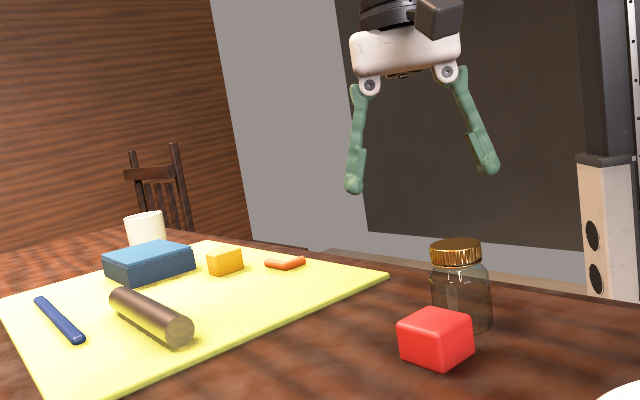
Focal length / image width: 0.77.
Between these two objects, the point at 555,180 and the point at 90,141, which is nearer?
the point at 90,141

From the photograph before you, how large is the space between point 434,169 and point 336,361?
3.438 m

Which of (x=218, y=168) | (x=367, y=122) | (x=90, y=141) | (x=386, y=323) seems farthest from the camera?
(x=367, y=122)

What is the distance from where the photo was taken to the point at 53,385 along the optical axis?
20.28 inches

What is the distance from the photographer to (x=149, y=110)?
304.1 cm

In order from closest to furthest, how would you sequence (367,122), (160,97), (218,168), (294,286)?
1. (294,286)
2. (160,97)
3. (218,168)
4. (367,122)

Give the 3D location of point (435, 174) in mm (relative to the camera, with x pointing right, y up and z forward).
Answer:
(883, 195, 3799)

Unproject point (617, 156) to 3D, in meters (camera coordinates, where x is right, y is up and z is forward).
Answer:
(0.483, 0.071, 0.806)

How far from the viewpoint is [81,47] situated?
2.800 m

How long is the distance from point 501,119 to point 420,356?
10.216 ft

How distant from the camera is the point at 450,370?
0.440 m

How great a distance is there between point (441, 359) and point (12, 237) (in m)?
2.777

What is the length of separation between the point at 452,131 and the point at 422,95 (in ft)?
1.224

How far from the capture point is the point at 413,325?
45.0 centimetres

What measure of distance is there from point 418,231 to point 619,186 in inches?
128.79

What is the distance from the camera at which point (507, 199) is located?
11.049 ft

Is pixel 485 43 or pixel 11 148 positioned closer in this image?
pixel 11 148

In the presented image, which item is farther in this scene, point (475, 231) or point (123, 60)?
point (475, 231)

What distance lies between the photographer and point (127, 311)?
2.142 ft

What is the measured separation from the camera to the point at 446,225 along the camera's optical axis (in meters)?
3.821

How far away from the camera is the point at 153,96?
305.5 cm

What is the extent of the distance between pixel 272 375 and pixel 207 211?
9.491 ft

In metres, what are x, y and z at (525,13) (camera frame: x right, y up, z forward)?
(1.244, 1.129, 3.007)
